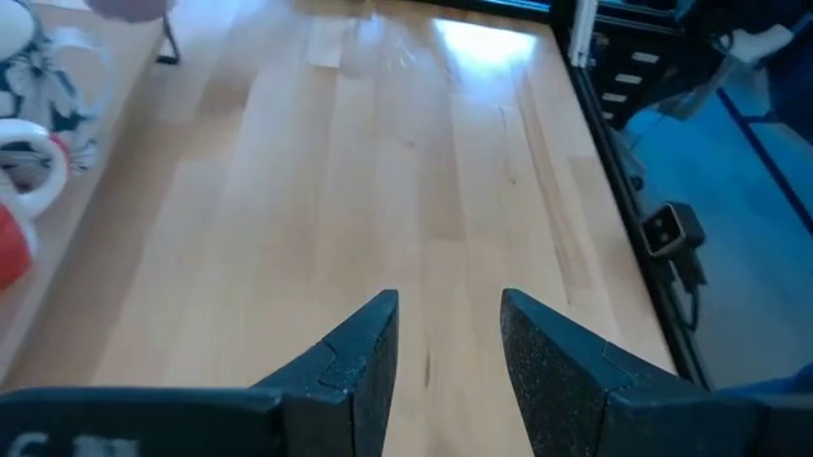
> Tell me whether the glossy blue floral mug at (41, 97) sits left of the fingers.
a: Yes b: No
a: Yes
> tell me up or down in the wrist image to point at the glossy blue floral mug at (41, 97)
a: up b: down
a: up
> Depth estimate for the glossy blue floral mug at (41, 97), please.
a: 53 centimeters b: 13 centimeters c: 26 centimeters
c: 26 centimeters
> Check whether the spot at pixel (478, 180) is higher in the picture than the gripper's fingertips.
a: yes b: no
a: yes
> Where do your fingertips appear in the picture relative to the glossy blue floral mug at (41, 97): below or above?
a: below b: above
a: below
